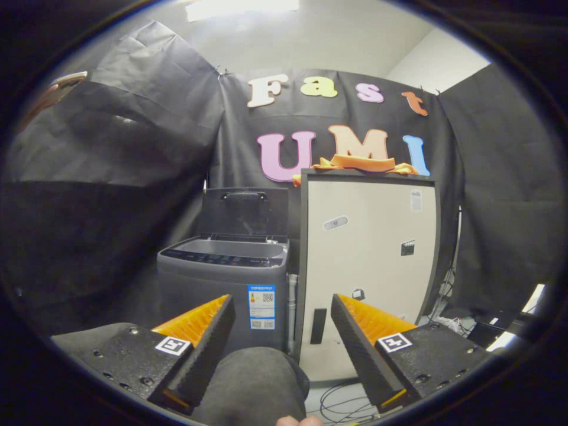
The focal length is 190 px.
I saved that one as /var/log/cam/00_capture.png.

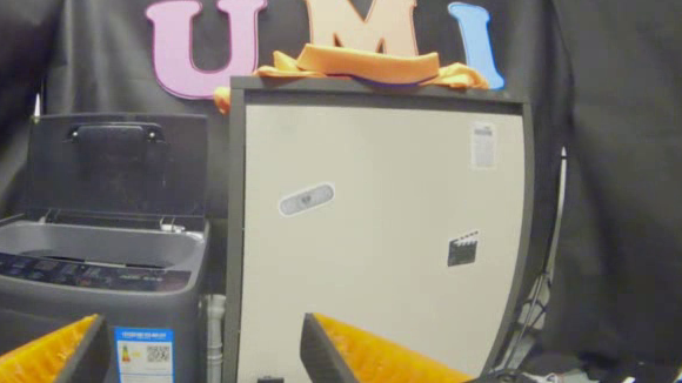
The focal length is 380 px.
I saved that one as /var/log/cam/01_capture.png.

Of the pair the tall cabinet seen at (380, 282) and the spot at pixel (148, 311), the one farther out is the tall cabinet seen at (380, 282).
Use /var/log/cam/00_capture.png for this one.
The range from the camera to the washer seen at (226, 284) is 41 centimeters.
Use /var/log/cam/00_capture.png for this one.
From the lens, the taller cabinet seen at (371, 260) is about 40 centimeters away.
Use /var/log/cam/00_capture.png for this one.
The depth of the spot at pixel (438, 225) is 39 centimeters.
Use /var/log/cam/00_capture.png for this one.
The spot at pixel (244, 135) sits 98 centimeters from the camera.
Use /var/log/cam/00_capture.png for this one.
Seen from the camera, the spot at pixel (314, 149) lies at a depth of 91 centimeters.
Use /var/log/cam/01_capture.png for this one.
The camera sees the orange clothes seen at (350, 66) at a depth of 36 centimeters.
